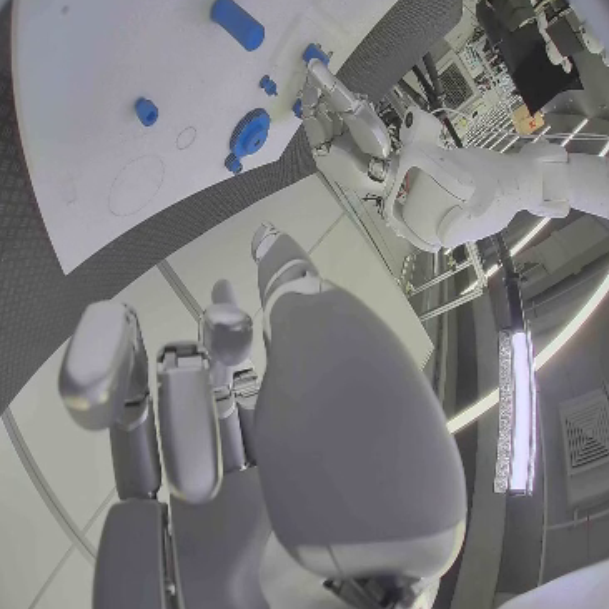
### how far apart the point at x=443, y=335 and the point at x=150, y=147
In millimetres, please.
About 2771 millimetres.

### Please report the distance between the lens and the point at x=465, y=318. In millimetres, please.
Close to 2453 millimetres.

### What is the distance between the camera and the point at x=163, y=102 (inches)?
Its depth is about 5.2 inches.

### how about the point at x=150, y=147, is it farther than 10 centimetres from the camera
yes

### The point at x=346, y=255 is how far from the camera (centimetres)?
About 123.7 centimetres.

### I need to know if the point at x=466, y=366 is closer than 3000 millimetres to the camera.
yes

